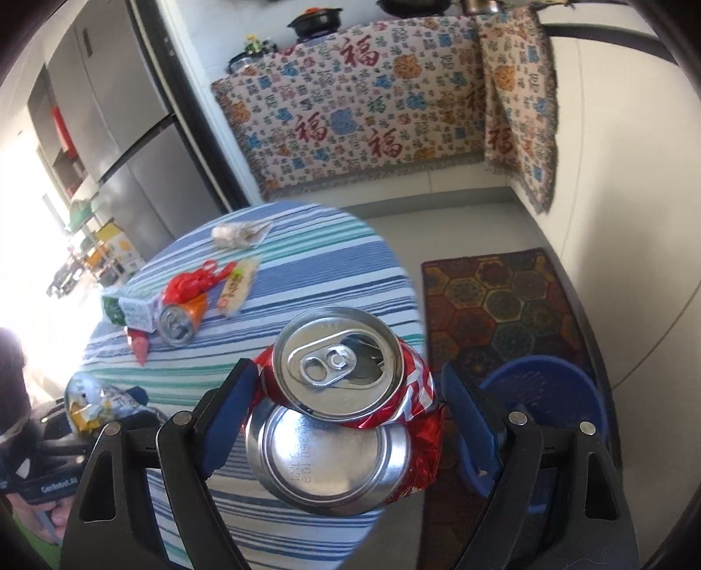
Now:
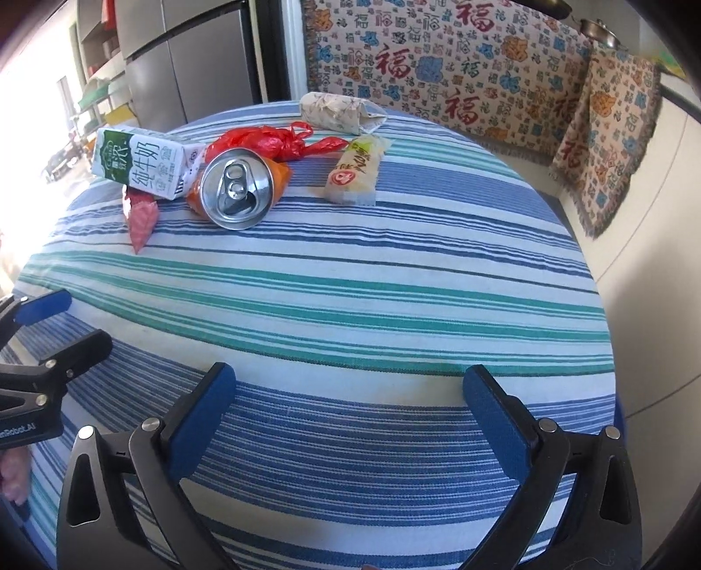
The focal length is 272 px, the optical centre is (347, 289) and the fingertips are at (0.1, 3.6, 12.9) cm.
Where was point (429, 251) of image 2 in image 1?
[272, 335]
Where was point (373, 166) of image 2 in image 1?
[244, 285]
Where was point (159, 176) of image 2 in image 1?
[141, 320]
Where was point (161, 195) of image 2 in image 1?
[146, 330]
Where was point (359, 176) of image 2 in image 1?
[230, 300]
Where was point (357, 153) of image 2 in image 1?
[232, 280]
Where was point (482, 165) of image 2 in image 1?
[338, 237]
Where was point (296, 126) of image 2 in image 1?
[206, 264]
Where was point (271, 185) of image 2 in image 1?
[190, 320]
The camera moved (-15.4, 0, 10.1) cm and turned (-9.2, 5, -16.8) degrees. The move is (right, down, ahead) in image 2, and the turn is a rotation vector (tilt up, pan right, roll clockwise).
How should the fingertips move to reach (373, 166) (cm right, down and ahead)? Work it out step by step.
In image 1: (244, 285)
Lens distortion: too large to triangulate
Estimated depth ~ 18.6 cm
Right of the camera ~ 1.9 cm
Down from the camera ~ -9.1 cm
From the fingertips = (right, down, depth) - fingertips = (1.9, -9.1, 18.6) - (0.1, 3.6, 12.9) = (1.8, -12.7, 5.7) cm
Would the fingertips close on that exact spot? no
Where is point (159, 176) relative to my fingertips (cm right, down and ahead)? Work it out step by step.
In image 1: (141, 320)
Lens distortion: too large to triangulate
Estimated depth ~ 16.3 cm
Right of the camera ~ -15.0 cm
Down from the camera ~ -9.0 cm
From the fingertips = (right, down, depth) - fingertips = (-15.0, -9.0, 16.3) - (0.1, 3.6, 12.9) = (-15.1, -12.6, 3.4) cm
Would the fingertips close on that exact spot? no
